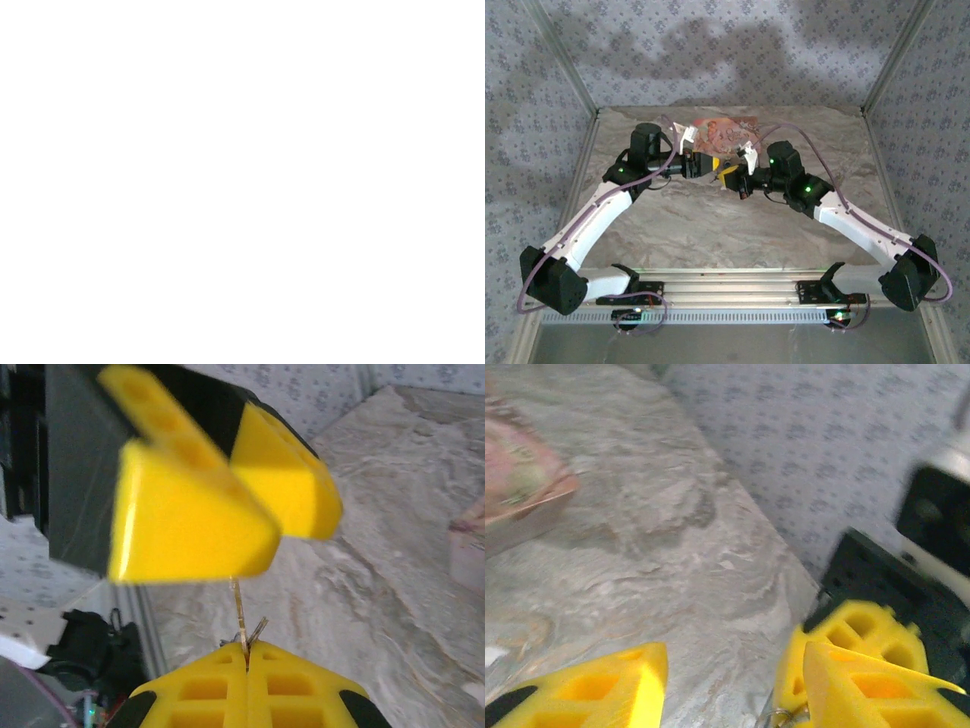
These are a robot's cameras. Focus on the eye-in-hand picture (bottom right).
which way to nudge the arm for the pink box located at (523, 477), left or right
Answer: Left.
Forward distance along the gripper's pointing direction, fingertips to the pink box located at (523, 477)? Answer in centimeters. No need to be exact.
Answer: Approx. 22 centimeters.
